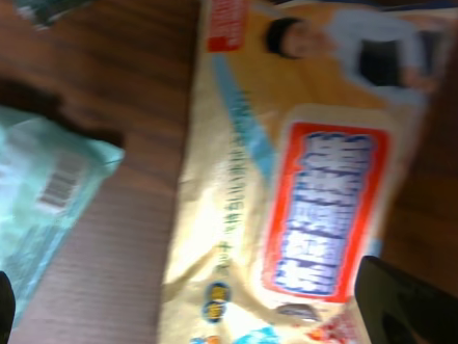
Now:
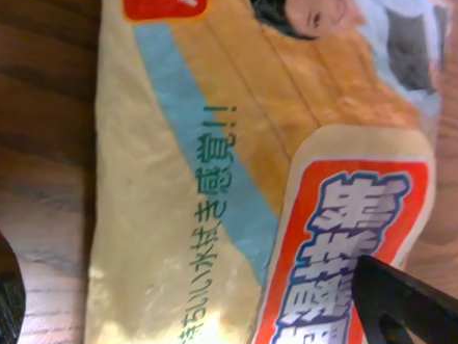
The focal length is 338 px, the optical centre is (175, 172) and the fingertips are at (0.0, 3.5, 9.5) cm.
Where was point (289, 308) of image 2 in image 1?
[295, 217]
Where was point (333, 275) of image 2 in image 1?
[330, 204]
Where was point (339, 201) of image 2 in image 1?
[322, 150]
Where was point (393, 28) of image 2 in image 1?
[364, 50]
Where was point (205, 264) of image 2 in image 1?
[240, 172]
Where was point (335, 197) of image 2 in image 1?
[319, 147]
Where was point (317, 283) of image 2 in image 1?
[316, 205]
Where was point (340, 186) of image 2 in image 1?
[320, 140]
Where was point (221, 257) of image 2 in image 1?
[250, 170]
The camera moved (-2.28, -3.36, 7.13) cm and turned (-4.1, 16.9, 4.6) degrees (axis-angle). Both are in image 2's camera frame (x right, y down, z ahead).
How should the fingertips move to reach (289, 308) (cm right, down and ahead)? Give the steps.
In image 1: (295, 217)
Lens distortion: small
Corrected for the turn = (295, 217) rotated by (4.1, -16.9, -4.6) degrees = (192, 185)
Disparity in y = 185 − 308 = -123 px
Pixels from centre = 185 − 172 = 13 px
Depth = (focal length × move down − pixels from centre × move ahead) ÷ disparity = (338 × (-3.36) − 13 × 7.13) ÷ (-123) = (-1135.68 − 92.69) ÷ (-123) = -1228.37 ÷ (-123) = 10.0 cm
Right of the camera = (x − centre x) × depth ÷ focal length = (289 − 175) × 10.0 ÷ 338 = 3.4 cm
Down from the camera = (y − centre y) × depth ÷ focal length = (308 − 172) × 10.0 ÷ 338 = 4.0 cm
Offset = (right, down, depth) − fingertips = (3.4, 4.0, 10.0) − (0.0, 3.5, 9.5) = (3.4, 0.5, 0.5) cm
If I closed now, would that point be between the fingertips? maybe
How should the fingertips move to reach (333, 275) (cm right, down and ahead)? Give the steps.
In image 1: (330, 204)
Lens distortion: small
Corrected for the turn = (330, 204) rotated by (4.1, -16.9, -4.6) degrees = (222, 170)
Disparity in x = 222 − 333 = -111 px
Pixels from centre = 222 − 175 = 47 px
Depth = (focal length × move right − pixels from centre × move ahead) ÷ disparity = (338 × (-2.28) − 47 × 7.13) ÷ (-111) = (-770.64 − 335.11) ÷ (-111) = -1105.75 ÷ (-111) = 10.0 cm
Right of the camera = (x − centre x) × depth ÷ focal length = (333 − 175) × 10.0 ÷ 338 = 4.7 cm
Down from the camera = (y − centre y) × depth ÷ focal length = (275 − 172) × 10.0 ÷ 338 = 3.0 cm
Offset = (right, down, depth) − fingertips = (4.7, 3.0, 10.0) − (0.0, 3.5, 9.5) = (4.7, -0.5, 0.5) cm
If I closed now, would that point be between the fingertips? maybe
